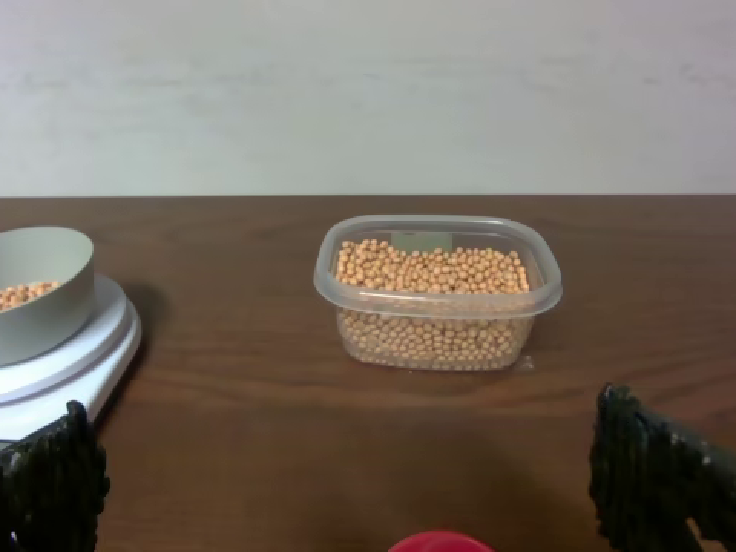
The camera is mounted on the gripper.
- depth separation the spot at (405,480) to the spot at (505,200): 32.3 cm
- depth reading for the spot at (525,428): 31.1 cm
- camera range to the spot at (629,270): 46.7 cm
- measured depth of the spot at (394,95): 55.8 cm
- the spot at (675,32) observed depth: 52.5 cm
